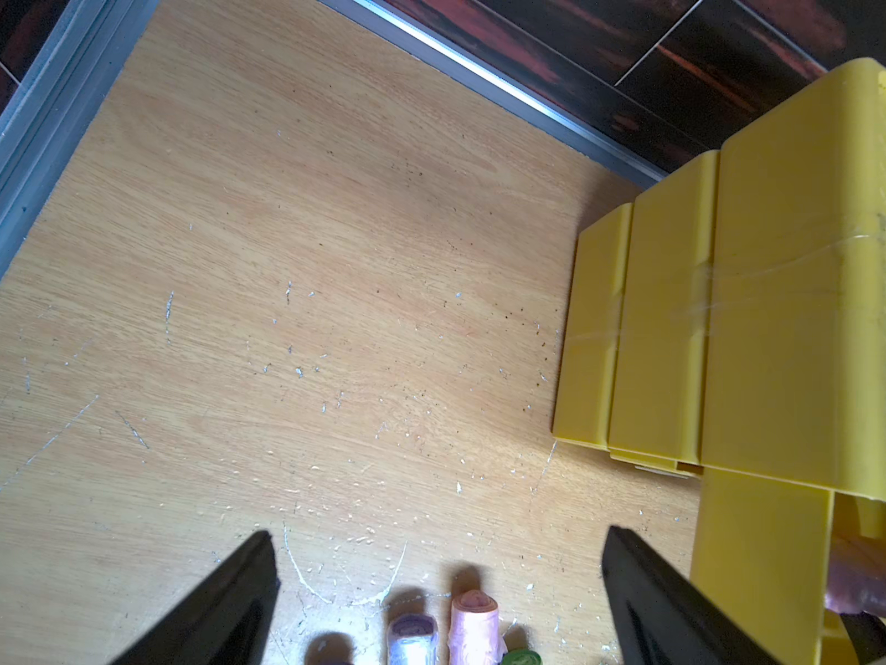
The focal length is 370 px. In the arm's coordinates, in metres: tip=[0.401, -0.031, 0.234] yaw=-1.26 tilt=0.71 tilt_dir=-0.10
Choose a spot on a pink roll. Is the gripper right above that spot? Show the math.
Pink roll: at (475, 643)
Spot straight below the gripper: (346, 450)
Gap right in the image ≈ 0.097 m
Gap up in the image ≈ -0.133 m
Image right, in the arm's axes = (cos(yaw), sin(yaw)) = (cos(-1.26), sin(-1.26)) = (0.306, -0.952)
Image up, in the arm's axes = (-sin(yaw), cos(yaw)) = (0.952, 0.306)
Move = gap right × image right + gap up × image up = 0.097 × (0.306, -0.952) + (-0.133) × (0.952, 0.306) = (-0.097, -0.133) m
New position = tip + move = (0.401, -0.031) + (-0.097, -0.133) = (0.304, -0.164) m
Distance to move = √((-0.097)² + (-0.133)²) = 0.165 m
Lined up (within 0.02 m)? 0.165 ≥ 0.02, so no
